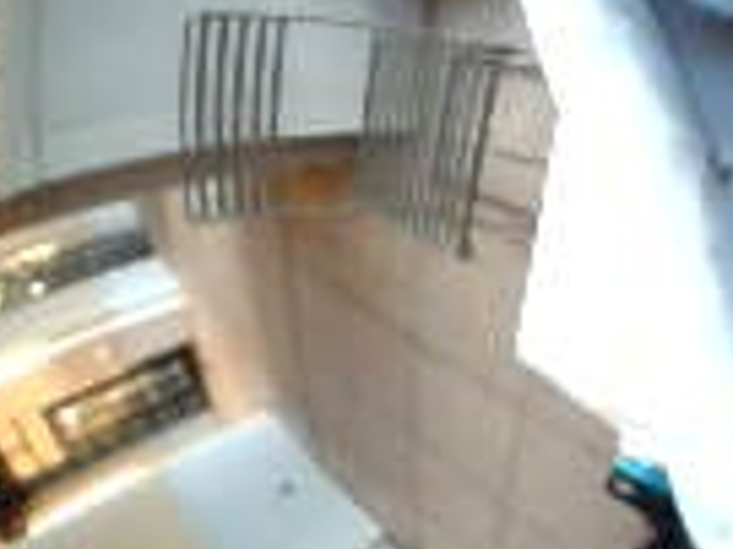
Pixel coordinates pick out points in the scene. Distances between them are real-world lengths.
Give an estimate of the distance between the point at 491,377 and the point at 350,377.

Close to 124 centimetres.

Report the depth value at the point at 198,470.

The depth is 391 centimetres.

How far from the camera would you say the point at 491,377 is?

Close to 156 centimetres.

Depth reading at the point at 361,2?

Estimated at 119 centimetres.

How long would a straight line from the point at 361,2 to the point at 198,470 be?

Roughly 417 centimetres.

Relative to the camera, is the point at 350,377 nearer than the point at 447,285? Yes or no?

No

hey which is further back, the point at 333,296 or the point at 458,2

The point at 333,296 is the more distant one.

